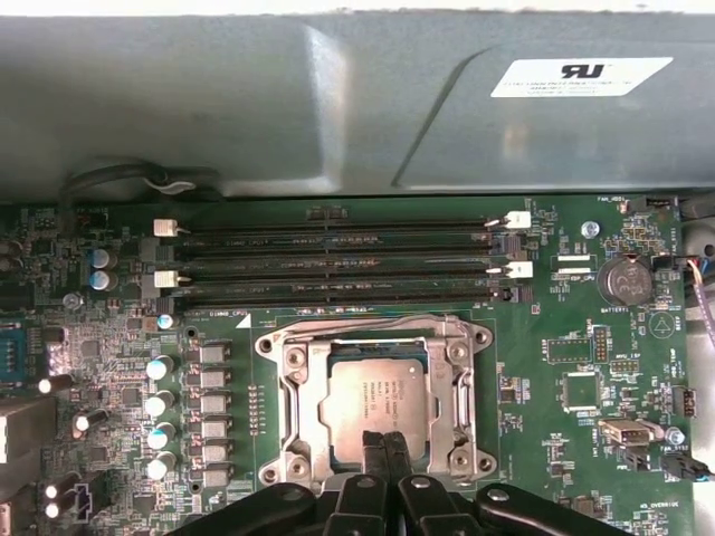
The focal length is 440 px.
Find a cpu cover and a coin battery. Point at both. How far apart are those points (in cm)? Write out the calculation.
Cpu cover: pixel (303, 391), depth ~ 18.5 cm
Coin battery: pixel (625, 280), depth ~ 19.3 cm
Offset across the image ~ 14.8 cm
Depth offset = 19.3 - 18.5 = 0.8 cm
Distance = sqrt(offset across the image**2 + depth offset**2) = sqrt(14.8**2 + 0.8**2) = 14.8 cm
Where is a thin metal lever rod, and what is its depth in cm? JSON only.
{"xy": [369, 324], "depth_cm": 19.0}
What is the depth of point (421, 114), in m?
0.107
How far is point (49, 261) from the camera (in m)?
0.188
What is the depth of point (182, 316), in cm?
18.9
